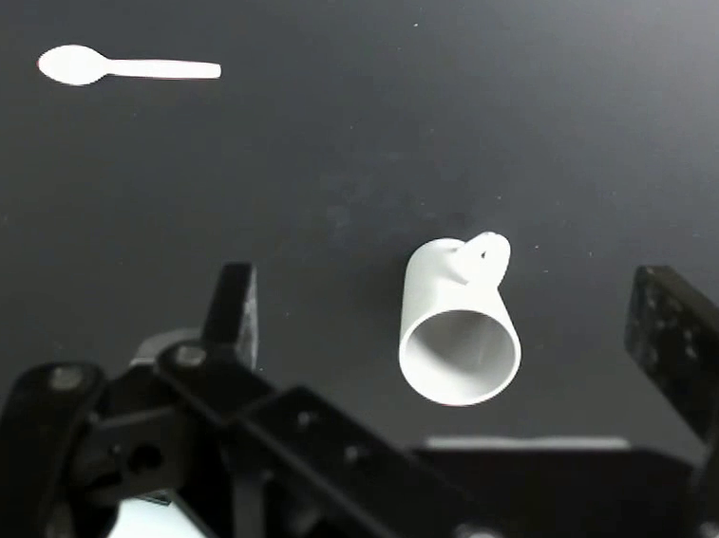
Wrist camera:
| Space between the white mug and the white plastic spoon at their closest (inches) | 8.6 inches |
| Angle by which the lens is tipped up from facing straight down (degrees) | 28 degrees |
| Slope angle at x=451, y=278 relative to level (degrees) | 86 degrees |
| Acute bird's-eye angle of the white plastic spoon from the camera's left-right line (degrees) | 1 degree |
